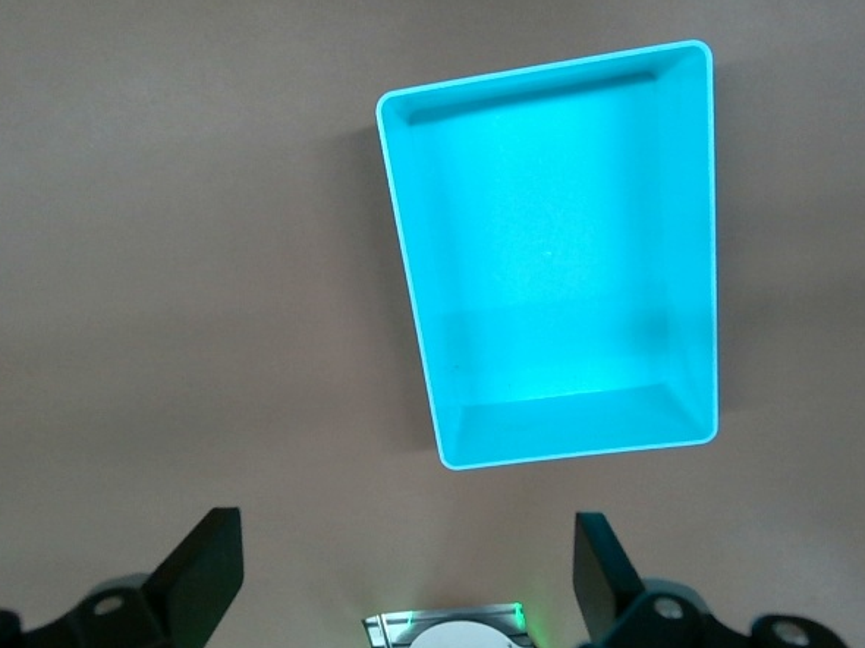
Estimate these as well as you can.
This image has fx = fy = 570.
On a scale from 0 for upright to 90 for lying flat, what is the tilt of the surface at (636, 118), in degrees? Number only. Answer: 89
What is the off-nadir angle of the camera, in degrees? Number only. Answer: 20
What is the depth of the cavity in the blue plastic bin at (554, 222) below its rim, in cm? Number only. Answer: 9.9
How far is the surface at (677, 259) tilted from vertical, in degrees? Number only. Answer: 4
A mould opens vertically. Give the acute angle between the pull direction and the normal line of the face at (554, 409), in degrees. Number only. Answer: 88
